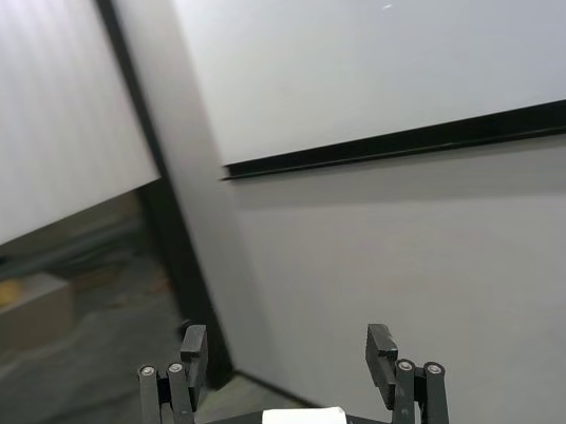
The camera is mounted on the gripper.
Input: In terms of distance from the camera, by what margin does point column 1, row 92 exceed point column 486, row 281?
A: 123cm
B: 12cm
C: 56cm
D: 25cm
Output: D
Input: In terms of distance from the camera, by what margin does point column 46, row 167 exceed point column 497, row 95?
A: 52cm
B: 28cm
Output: A
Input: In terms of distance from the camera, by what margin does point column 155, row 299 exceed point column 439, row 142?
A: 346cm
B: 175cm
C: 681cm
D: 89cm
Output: D
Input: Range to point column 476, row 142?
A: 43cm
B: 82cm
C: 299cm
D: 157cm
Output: B
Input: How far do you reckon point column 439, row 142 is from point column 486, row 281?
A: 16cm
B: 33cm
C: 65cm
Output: B
